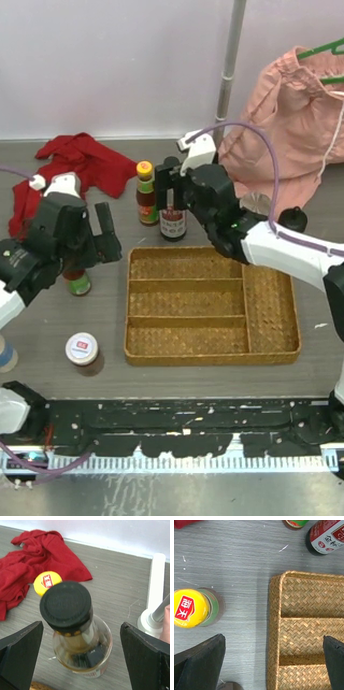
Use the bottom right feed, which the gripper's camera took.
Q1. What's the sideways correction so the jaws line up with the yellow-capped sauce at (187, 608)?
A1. left by 0.069 m

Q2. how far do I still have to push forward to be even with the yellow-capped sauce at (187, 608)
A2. 0.011 m

